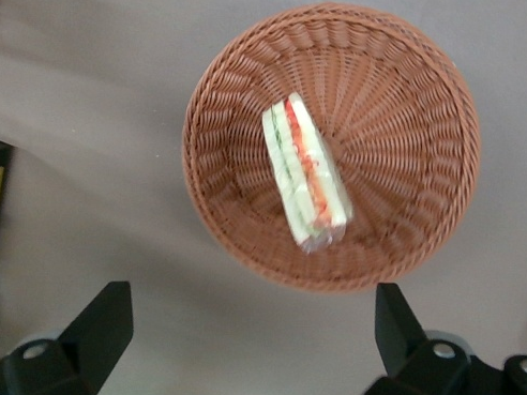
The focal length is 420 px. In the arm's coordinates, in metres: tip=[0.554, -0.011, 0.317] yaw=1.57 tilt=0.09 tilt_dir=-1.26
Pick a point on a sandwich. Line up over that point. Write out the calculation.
Sandwich: pixel (307, 173)
Spot straight below the gripper: (293, 166)
Gap right in the picture ≈ 0.014 m
Gap up in the picture ≈ -0.006 m
Picture right, in the arm's axes = (cos(yaw), sin(yaw)) = (cos(1.57), sin(1.57)) = (0.001, 1.000)
Picture up, in the arm's axes = (-sin(yaw), cos(yaw)) = (-1.000, 0.001)
Move = gap right · picture right + gap up · picture up = 0.014 · (0.001, 1.000) + (-0.006) · (-1.000, 0.001) = (0.006, 0.014) m
Goal = tip + move = (0.554, -0.011) + (0.006, 0.014) = (0.560, 0.003) m
Distance to move = √(0.006² + 0.014²) = 0.015 m
Lined up before moving (within 0.02 m)? 0.015 < 0.02, so yes
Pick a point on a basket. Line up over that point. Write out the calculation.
Basket: pixel (415, 107)
Spot straight below the gripper: (293, 166)
Gap right in the picture ≈ 0.124 m
Gap up in the picture ≈ 0.046 m
Picture right, in the arm's axes = (cos(yaw), sin(yaw)) = (cos(1.57), sin(1.57)) = (0.001, 1.000)
Picture up, in the arm's axes = (-sin(yaw), cos(yaw)) = (-1.000, 0.001)
Move = gap right · picture right + gap up · picture up = 0.124 · (0.001, 1.000) + 0.046 · (-1.000, 0.001) = (-0.046, 0.124) m
Goal = tip + move = (0.554, -0.011) + (-0.046, 0.124) = (0.508, 0.113) m
Distance to move = √((-0.046)² + 0.124²) = 0.132 m
Lined up before moving (within 0.02 m)? 0.132 ≥ 0.02, so no
